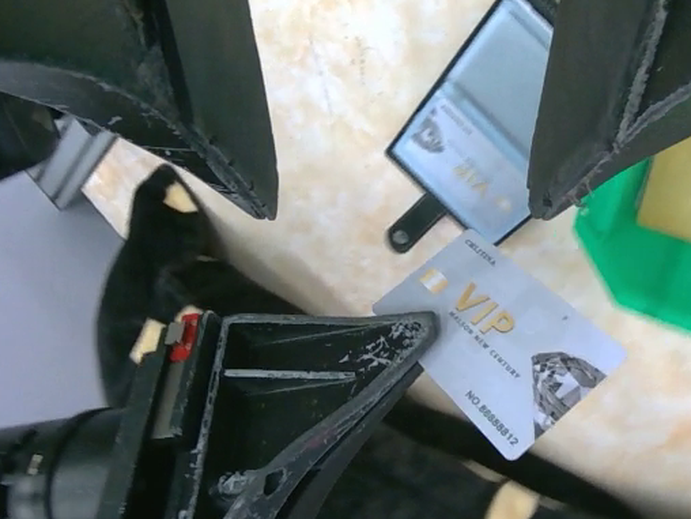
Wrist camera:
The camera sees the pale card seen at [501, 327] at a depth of 0.20 meters.
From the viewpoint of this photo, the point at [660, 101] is 0.07 meters away.
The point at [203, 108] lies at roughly 0.10 meters from the camera.
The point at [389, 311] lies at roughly 0.23 meters from the camera.
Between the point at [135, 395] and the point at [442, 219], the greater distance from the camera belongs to the point at [442, 219].
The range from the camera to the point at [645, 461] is 0.44 meters.
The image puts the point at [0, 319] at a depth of 0.74 meters.
